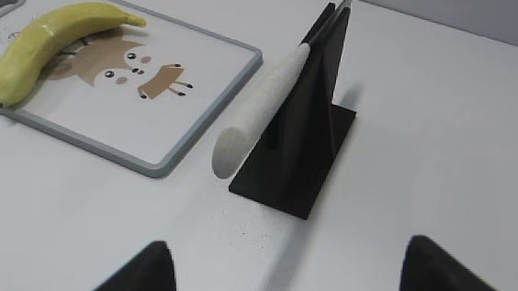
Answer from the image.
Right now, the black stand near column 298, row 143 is 28.1 cm from the gripper tips.
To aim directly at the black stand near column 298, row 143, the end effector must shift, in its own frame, down.
